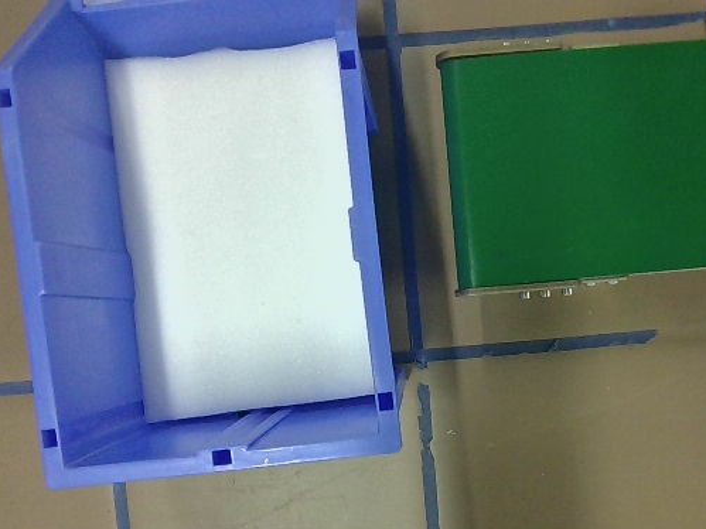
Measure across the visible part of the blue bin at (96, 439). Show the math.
True span ≈ 20.0 cm
Opposite edges: (16, 248), (372, 211)
Apparent span = √((372 − 16)² + (248 − 211)²) = 358 px
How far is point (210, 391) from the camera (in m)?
0.466
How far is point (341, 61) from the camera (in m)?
0.357
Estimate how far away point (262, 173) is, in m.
0.460
